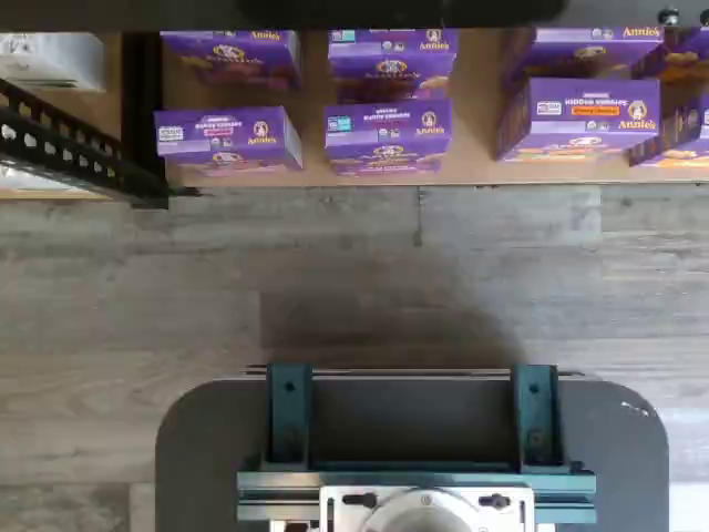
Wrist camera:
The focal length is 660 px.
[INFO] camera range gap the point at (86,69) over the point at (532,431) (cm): 26.0
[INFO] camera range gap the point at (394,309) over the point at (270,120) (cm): 28.5
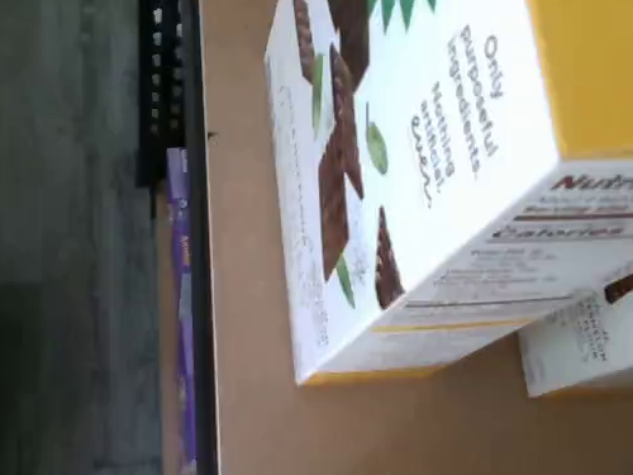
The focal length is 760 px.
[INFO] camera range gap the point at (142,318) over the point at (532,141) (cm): 91.1
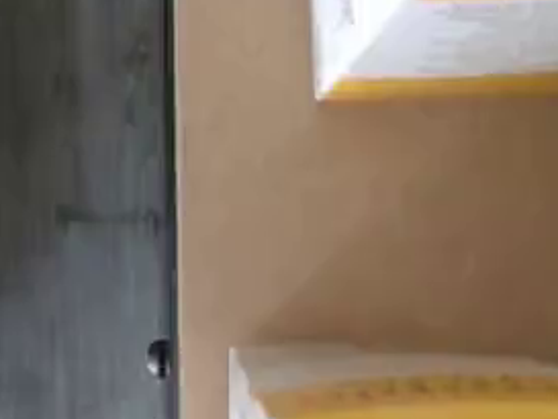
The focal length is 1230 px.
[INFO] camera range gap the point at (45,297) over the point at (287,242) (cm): 71.7
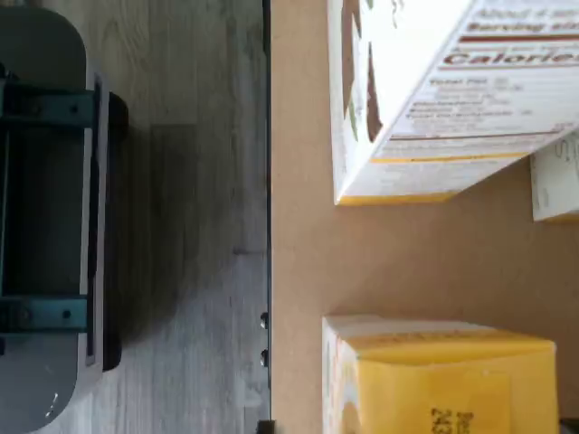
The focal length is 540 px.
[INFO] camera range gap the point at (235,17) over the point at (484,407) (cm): 93.2
